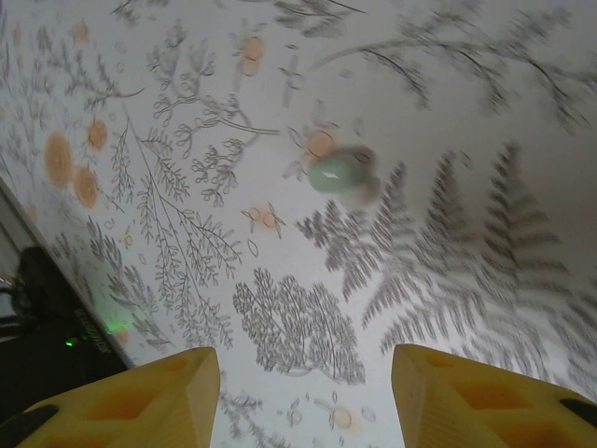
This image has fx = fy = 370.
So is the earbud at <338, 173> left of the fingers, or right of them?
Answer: Right.
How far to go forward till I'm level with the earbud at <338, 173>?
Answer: Around 2.8 inches.
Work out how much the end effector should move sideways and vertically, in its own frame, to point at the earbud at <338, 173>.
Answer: 0.6 inches right / 1.1 inches up.
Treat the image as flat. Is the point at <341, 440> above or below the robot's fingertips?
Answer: Below.
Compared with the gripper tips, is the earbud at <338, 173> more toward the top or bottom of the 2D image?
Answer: Top.
